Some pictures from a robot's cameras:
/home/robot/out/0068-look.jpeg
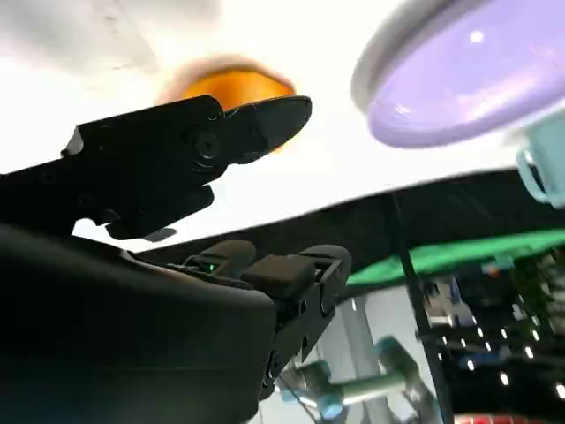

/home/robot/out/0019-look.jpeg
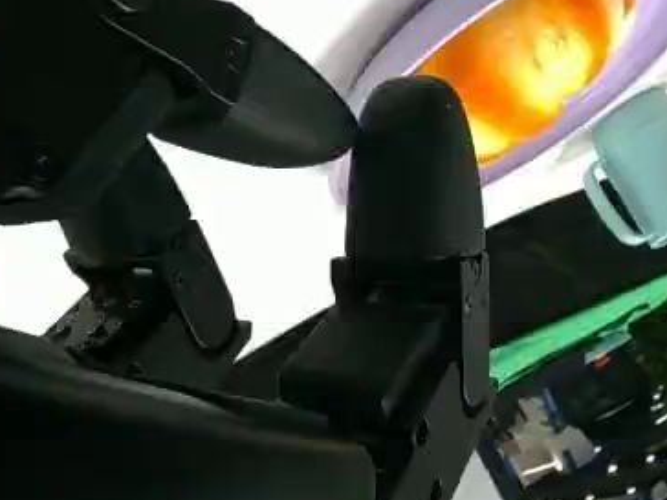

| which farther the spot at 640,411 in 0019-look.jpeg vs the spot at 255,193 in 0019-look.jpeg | The spot at 640,411 in 0019-look.jpeg. |
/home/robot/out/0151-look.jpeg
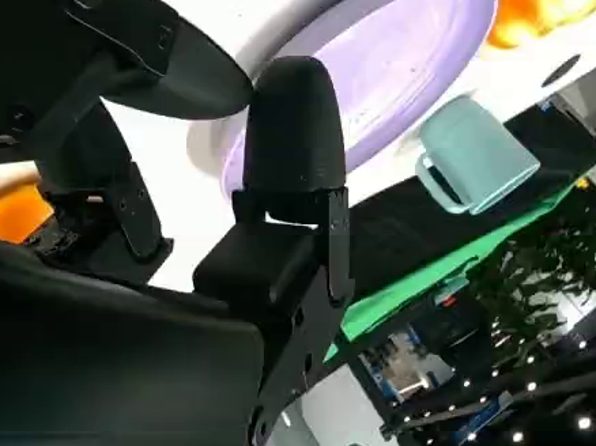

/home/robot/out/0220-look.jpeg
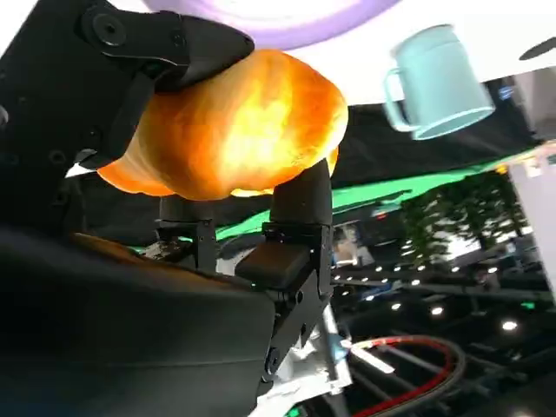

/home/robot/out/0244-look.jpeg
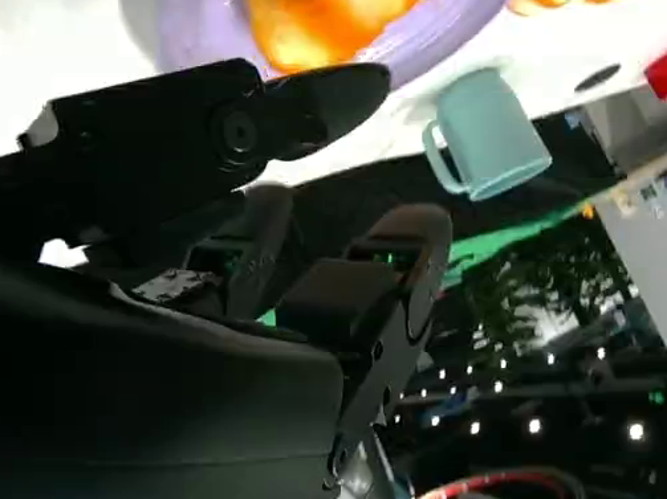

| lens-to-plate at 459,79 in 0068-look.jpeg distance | 27.9 cm. |
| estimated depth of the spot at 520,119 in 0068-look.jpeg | 32.1 cm. |
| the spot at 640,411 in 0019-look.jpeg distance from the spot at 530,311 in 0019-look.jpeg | 322.2 cm. |
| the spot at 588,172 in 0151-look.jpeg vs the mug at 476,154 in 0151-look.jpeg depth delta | 69.4 cm. |
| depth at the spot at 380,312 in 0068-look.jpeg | 125.0 cm. |
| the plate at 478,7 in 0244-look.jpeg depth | 29.7 cm. |
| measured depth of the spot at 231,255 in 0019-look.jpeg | 39.4 cm. |
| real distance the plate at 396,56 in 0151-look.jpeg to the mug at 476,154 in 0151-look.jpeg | 18.8 cm. |
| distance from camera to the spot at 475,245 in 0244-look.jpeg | 105.2 cm. |
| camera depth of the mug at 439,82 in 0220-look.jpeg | 33.1 cm. |
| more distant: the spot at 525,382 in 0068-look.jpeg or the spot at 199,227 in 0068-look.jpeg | The spot at 525,382 in 0068-look.jpeg. |
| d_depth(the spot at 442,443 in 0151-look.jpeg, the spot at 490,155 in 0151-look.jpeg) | 362.4 cm. |
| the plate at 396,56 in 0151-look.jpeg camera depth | 34.3 cm. |
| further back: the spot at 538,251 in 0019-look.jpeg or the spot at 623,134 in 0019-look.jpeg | The spot at 538,251 in 0019-look.jpeg. |
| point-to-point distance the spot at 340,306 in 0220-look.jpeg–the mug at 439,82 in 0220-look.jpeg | 454.6 cm. |
